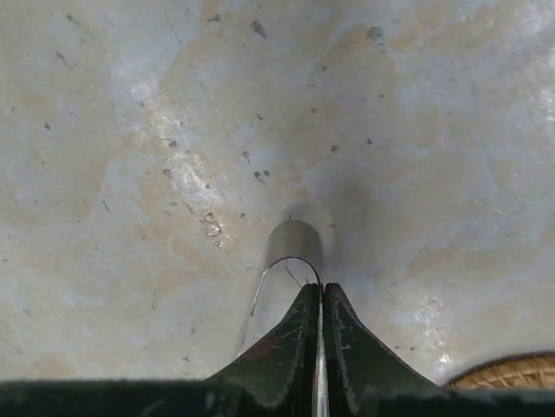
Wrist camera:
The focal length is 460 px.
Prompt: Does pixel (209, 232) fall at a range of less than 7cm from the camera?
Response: no

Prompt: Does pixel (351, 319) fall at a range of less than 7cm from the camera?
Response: no

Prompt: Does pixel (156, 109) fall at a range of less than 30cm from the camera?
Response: yes

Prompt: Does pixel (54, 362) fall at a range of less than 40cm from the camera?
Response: yes

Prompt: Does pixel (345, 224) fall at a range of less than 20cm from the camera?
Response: yes

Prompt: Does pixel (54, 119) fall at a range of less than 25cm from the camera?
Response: yes

